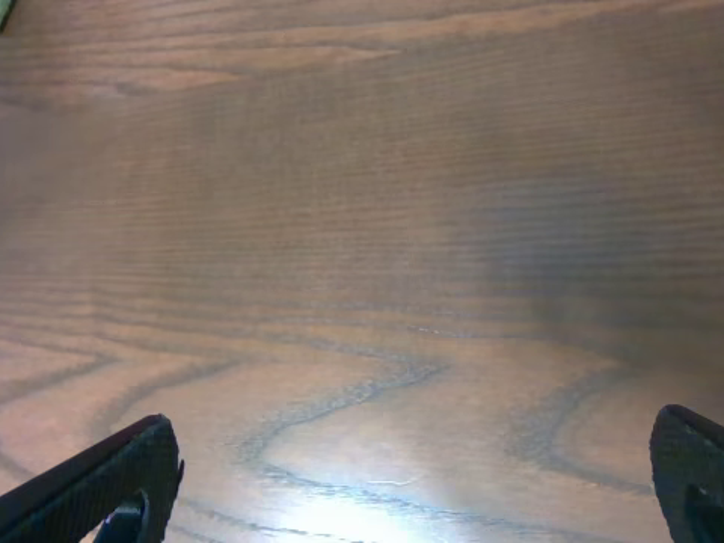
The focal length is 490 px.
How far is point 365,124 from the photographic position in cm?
27.7

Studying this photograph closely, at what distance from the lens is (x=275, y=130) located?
298 mm

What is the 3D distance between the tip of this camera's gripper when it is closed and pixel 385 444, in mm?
141

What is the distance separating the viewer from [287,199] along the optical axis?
28.2cm

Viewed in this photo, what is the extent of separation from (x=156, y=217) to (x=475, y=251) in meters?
0.199

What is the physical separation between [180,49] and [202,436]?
0.842ft

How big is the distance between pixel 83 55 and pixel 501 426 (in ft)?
1.281

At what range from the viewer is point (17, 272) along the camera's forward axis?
1.120ft

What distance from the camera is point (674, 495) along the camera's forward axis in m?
0.082

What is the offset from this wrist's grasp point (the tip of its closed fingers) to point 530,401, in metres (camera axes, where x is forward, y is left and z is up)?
(0.115, -0.066, -0.023)

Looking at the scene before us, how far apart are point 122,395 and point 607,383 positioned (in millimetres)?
255

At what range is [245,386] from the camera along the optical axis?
0.261 m

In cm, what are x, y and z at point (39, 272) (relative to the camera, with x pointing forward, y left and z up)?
(33.4, 20.8, 0.0)

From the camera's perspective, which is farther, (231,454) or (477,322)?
(231,454)

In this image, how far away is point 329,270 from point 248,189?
76 millimetres

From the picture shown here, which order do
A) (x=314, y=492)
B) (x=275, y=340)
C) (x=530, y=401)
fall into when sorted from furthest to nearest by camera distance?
(x=275, y=340)
(x=314, y=492)
(x=530, y=401)

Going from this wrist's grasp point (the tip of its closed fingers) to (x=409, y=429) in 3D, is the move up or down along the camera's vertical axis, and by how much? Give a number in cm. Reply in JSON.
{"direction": "down", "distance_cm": 3.8}

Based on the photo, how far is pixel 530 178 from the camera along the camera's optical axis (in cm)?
23.6

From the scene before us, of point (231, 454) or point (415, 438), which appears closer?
point (415, 438)

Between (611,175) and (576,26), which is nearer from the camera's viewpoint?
(611,175)

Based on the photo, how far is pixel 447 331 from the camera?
0.231 meters

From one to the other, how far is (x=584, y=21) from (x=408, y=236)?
0.147 metres

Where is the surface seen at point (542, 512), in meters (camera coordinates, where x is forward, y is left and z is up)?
(0.197, -0.075, -0.100)

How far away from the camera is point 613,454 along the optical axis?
19.3 cm

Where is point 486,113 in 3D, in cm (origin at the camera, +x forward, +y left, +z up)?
(25.3, -6.6, 8.3)

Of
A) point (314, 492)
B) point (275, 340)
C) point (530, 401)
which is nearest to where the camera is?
point (530, 401)

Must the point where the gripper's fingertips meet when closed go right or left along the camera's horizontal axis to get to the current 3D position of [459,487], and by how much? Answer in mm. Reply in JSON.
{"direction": "right", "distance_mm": 35}
